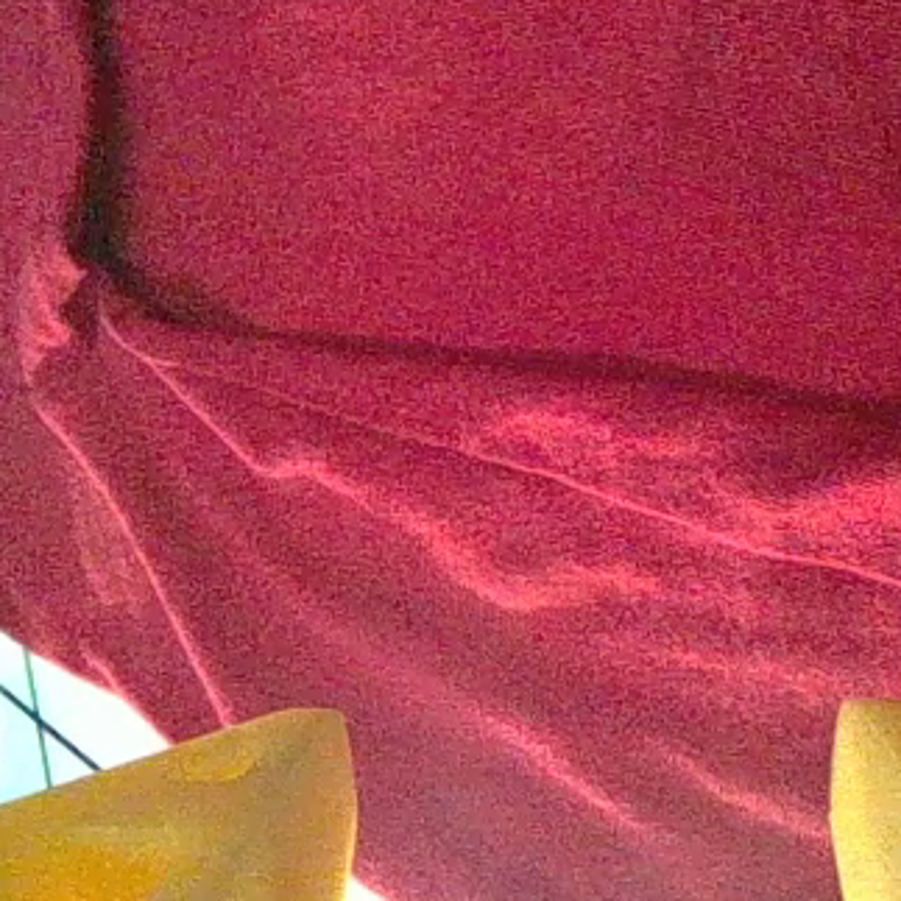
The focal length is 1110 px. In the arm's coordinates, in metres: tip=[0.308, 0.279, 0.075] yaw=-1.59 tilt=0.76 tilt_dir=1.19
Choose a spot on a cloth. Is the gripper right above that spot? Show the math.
Cloth: pixel (654, 93)
Going straight down, the gripper lands at: (888, 564)
Gap right in the picture: about -0.035 m
Gap up in the picture: about 0.056 m
Picture right, in the arm's axes = (cos(yaw), sin(yaw)) = (cos(-1.59), sin(-1.59)) = (-0.019, -1.000)
Picture up, in the arm's axes = (-sin(yaw), cos(yaw)) = (1.000, -0.019)
Move = gap right * picture right + gap up * picture up = -0.035 * (-0.019, -1.000) + 0.056 * (1.000, -0.019) = (0.057, 0.034) m
Target = tip + move = (0.308, 0.279) + (0.057, 0.034) = (0.365, 0.313) m
Distance to move = sqrt(0.057^2 + 0.034^2) = 0.066 m
Lined up (within 0.02 m)? 0.066 >= 0.02, so no
